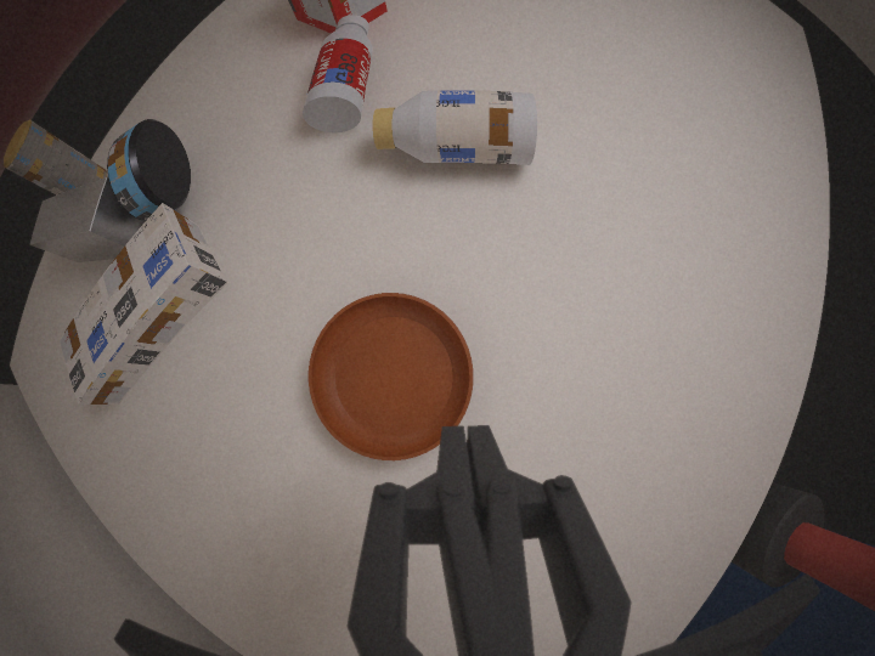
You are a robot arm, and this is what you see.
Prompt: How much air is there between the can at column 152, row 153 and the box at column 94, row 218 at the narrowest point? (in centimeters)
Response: 0.8cm

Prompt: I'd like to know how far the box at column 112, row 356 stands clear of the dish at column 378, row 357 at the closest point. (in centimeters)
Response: 9.8cm

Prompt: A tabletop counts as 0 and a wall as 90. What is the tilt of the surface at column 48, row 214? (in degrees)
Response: 0°

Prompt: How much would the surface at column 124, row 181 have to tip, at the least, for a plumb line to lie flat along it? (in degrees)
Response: 46°

